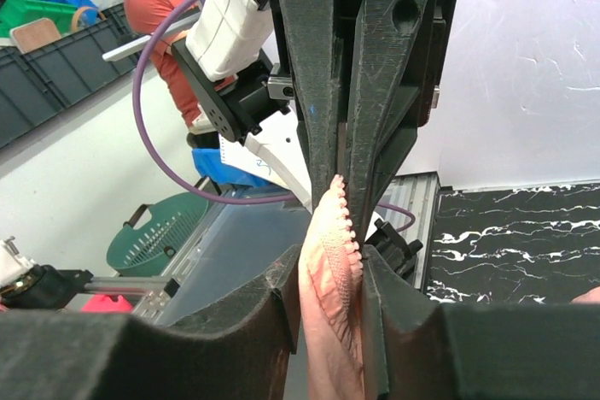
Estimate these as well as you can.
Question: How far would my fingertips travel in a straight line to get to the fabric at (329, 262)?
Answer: 0.039 meters

